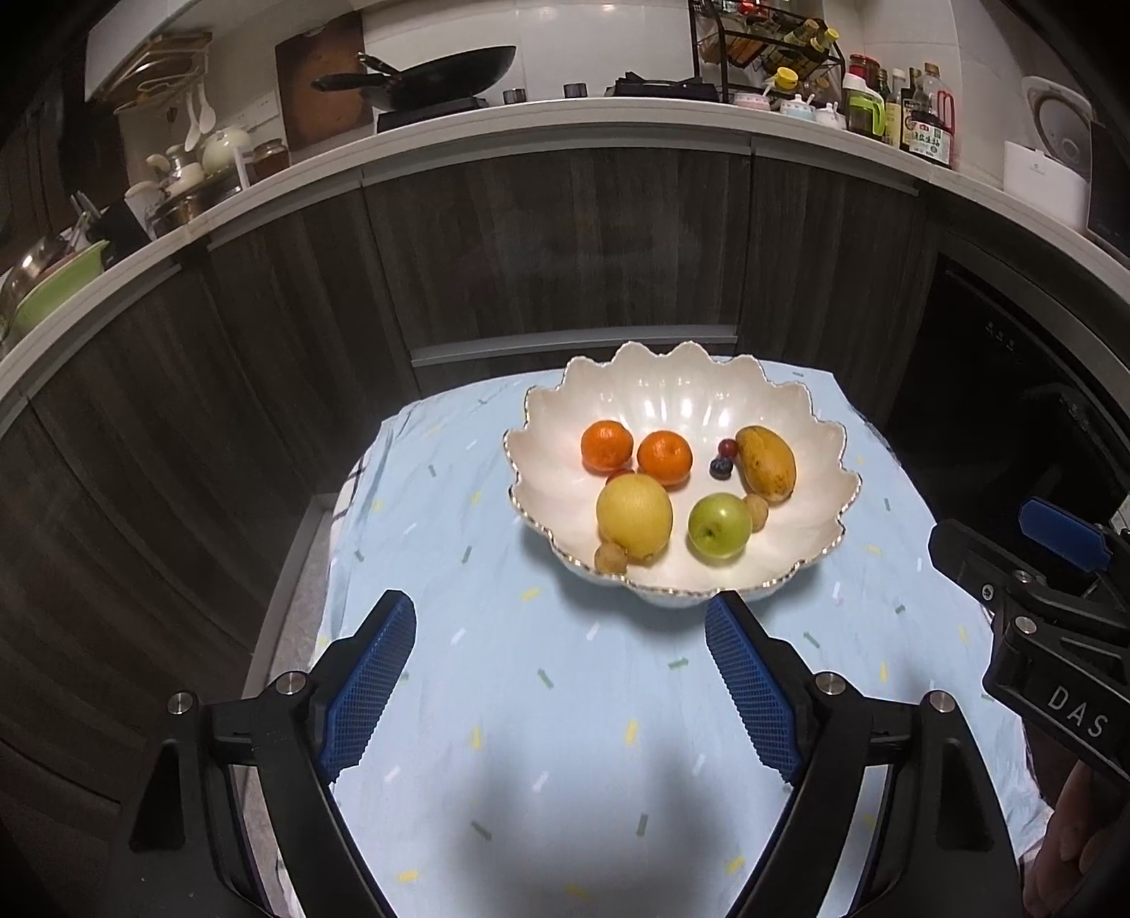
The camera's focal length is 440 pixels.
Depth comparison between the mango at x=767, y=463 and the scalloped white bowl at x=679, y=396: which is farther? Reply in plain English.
Checking the mango at x=767, y=463 against the scalloped white bowl at x=679, y=396, the farther from the camera turns out to be the scalloped white bowl.
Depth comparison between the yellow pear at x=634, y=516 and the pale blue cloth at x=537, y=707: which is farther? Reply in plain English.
Checking the yellow pear at x=634, y=516 against the pale blue cloth at x=537, y=707, the farther from the camera turns out to be the yellow pear.
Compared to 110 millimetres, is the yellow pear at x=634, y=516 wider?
No
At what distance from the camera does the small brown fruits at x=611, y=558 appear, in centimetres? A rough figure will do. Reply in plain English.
Measured from the camera, the small brown fruits at x=611, y=558 is 28 centimetres away.
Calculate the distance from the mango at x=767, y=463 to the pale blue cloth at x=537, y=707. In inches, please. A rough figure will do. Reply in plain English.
The pale blue cloth at x=537, y=707 lies at a distance from the mango at x=767, y=463 of about 10 inches.
